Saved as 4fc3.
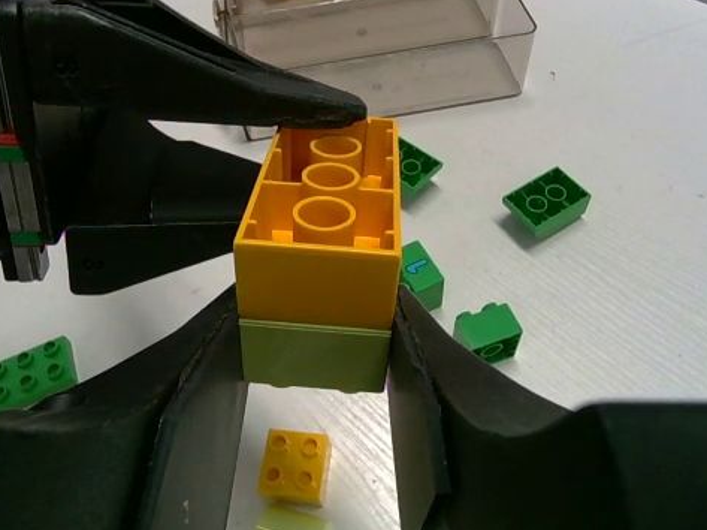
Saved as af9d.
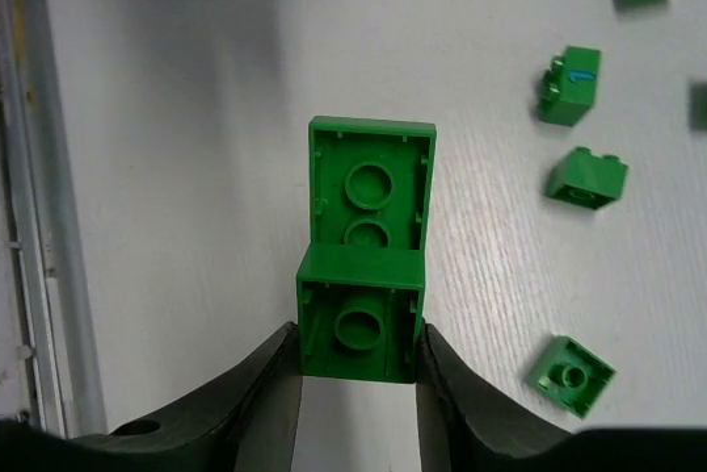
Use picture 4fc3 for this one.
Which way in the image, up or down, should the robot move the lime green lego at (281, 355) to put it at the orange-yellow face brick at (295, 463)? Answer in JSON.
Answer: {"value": "down"}
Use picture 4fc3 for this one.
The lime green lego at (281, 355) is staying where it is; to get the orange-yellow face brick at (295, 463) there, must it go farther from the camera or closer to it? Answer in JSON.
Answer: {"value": "closer"}
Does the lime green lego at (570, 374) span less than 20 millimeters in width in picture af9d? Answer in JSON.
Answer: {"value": false}
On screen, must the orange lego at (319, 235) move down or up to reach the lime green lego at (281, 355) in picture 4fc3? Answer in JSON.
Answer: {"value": "down"}
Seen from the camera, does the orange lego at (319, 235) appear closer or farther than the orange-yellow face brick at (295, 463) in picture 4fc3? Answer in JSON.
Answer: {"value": "closer"}
